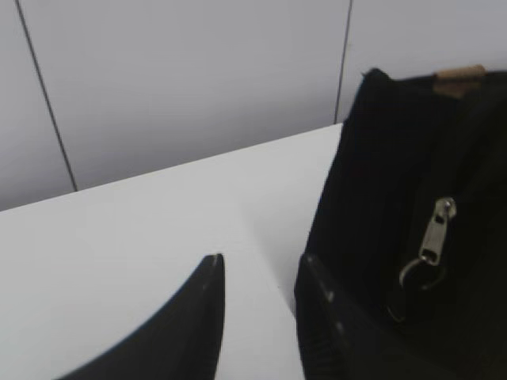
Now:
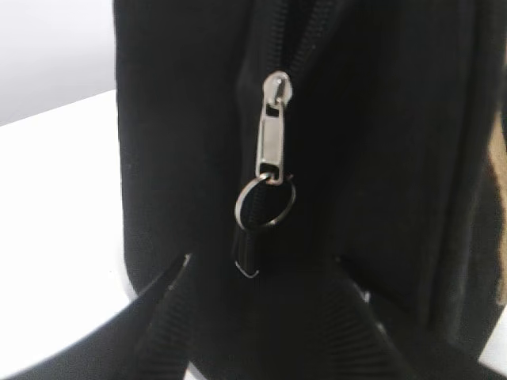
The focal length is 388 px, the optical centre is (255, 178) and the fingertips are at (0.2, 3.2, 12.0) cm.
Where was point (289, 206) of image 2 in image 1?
[439, 279]
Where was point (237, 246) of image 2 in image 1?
[392, 298]
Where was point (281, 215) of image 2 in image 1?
[432, 284]
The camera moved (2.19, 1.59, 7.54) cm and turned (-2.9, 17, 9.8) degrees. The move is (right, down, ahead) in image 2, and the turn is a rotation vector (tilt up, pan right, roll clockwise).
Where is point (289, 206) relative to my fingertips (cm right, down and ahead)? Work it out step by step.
In image 1: (439, 279)
Lens distortion: small, but there's too little parallax to triangulate reliably
Estimated depth ≈ 12.7 cm
Right of the camera = (x - centre x) · depth / focal length = (289 - 255) · 12.7 / 388 = 1.1 cm
Down from the camera = (y - centre y) · depth / focal length = (206 - 178) · 12.7 / 388 = 0.9 cm
From the fingertips = (right, down, depth) - fingertips = (1.1, 0.9, 12.7) - (0.2, 3.2, 12.0) = (0.9, -2.3, 0.7) cm
Is that point where the fingertips would close? no
